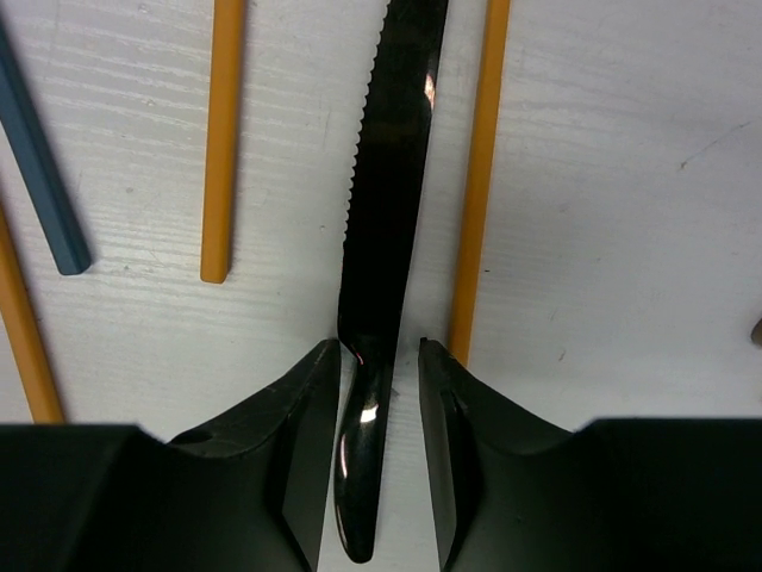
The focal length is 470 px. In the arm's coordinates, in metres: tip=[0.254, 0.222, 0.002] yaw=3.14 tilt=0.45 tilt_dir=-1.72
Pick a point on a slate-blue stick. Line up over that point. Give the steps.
Slate-blue stick: pixel (38, 167)
Going straight down, the gripper lands at: (376, 349)
Gap right in the image ~ -0.085 m
Gap up in the image ~ 0.061 m
Image right, in the arm's axes = (cos(yaw), sin(yaw)) = (cos(3.14), sin(3.14)) = (-1.000, 0.002)
Image up, in the arm's axes = (-sin(yaw), cos(yaw)) = (-0.002, -1.000)
Move = gap right * image right + gap up * image up = -0.085 * (-1.000, 0.002) + 0.061 * (-0.002, -1.000) = (0.085, -0.061) m
Goal = tip + move = (0.254, 0.222) + (0.085, -0.061) = (0.339, 0.161) m
Distance to move = sqrt(0.085**2 + (-0.061)**2) = 0.105 m
Lined up before the move (within 0.02 m)? 0.105 >= 0.02, so no
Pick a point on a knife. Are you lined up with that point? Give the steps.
Knife: pixel (395, 128)
Going straight down, the gripper lands at: (376, 349)
Gap right in the image ~ 0.006 m
Gap up in the image ~ 0.068 m
Image right, in the arm's axes = (cos(yaw), sin(yaw)) = (cos(3.14), sin(3.14)) = (-1.000, 0.002)
Image up, in the arm's axes = (-sin(yaw), cos(yaw)) = (-0.002, -1.000)
Move = gap right * image right + gap up * image up = 0.006 * (-1.000, 0.002) + 0.068 * (-0.002, -1.000) = (-0.006, -0.068) m
Goal = tip + move = (0.254, 0.222) + (-0.006, -0.068) = (0.248, 0.154) m
Distance to move = sqrt((-0.006)**2 + (-0.068)**2) = 0.068 m
Lined up (within 0.02 m)? 0.068 >= 0.02, so no
